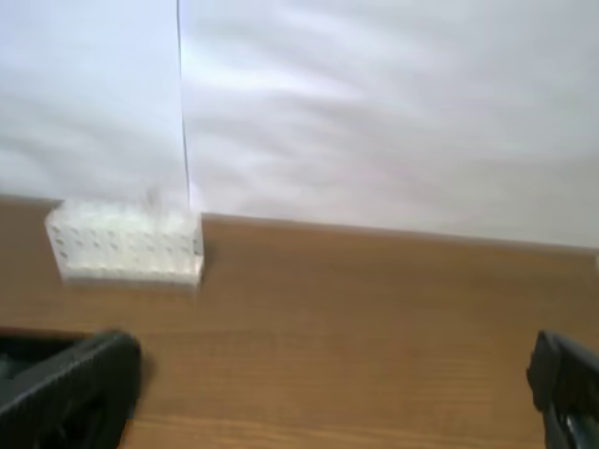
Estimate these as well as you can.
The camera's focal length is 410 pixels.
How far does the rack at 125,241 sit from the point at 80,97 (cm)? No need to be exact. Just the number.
26

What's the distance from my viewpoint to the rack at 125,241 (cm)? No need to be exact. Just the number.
54

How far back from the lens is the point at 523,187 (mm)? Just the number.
646

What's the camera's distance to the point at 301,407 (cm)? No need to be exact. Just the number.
42

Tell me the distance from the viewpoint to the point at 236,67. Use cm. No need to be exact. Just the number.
60

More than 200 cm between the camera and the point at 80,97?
nope

